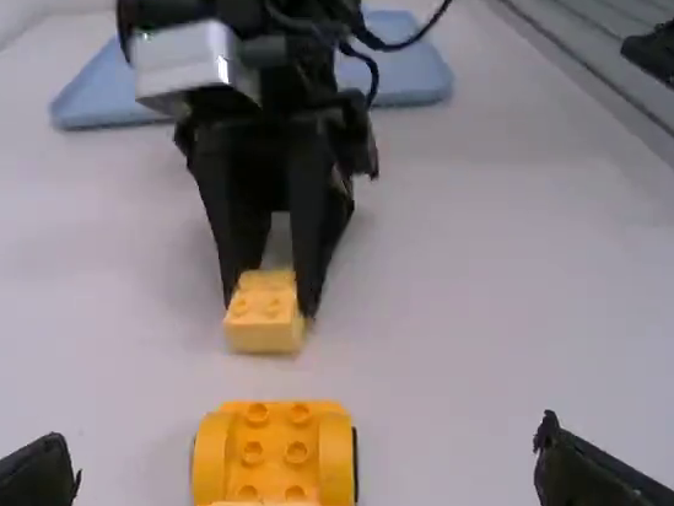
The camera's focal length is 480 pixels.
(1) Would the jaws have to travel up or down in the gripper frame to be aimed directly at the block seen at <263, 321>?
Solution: down
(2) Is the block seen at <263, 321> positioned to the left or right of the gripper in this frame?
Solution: left
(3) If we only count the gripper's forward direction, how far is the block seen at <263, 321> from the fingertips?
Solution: approximately 0.120 m
